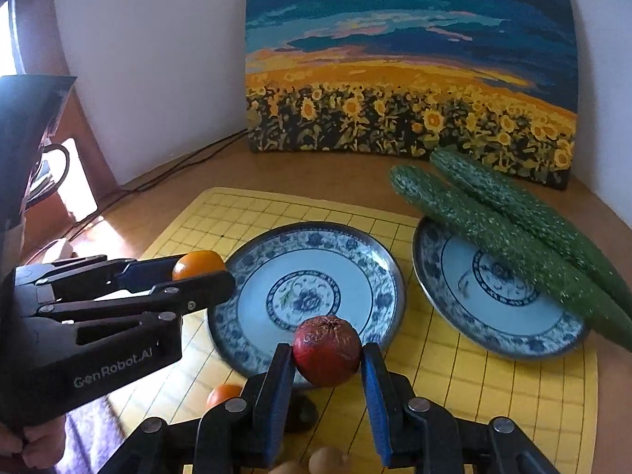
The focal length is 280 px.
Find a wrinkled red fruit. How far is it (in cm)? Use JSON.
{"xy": [327, 346], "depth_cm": 10.3}
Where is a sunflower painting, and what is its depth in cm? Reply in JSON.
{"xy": [380, 61], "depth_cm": 28.4}
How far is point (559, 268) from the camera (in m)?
0.151
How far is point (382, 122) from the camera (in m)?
0.331
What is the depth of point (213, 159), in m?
0.414
